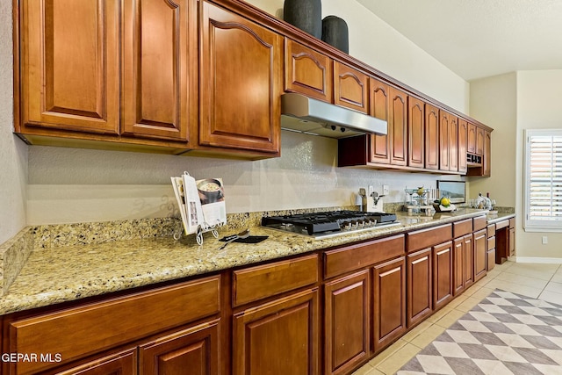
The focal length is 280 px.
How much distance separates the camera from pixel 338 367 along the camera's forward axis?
159 centimetres

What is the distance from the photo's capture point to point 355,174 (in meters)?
2.78

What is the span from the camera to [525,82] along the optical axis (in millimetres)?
4379

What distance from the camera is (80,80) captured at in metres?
1.08

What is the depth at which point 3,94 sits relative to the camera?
87 cm

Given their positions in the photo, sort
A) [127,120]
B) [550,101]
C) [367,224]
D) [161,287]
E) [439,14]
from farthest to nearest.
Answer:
[550,101] → [439,14] → [367,224] → [127,120] → [161,287]

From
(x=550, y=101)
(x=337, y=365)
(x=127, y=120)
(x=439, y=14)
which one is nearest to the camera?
(x=127, y=120)

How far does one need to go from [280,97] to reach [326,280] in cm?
112

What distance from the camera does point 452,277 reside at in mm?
2691

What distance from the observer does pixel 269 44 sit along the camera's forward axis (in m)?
1.66

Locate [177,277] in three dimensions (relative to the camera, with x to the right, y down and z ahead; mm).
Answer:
(-366, 317, 976)

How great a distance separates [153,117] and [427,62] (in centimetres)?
396

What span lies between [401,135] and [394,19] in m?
1.37

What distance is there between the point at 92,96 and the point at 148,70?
0.85 ft

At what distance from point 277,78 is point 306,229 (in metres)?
0.94

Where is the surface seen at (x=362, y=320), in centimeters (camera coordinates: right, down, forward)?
(51, 83, 173)

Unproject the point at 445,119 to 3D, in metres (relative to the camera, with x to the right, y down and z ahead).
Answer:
(2.04, -0.84, 3.40)

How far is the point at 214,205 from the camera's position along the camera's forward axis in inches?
58.1

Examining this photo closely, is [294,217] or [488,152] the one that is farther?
[488,152]

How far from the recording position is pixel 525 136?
14.3ft

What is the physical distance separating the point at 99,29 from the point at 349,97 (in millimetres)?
1656

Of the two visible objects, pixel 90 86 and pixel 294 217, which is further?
pixel 294 217

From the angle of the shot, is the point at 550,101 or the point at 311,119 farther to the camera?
the point at 550,101
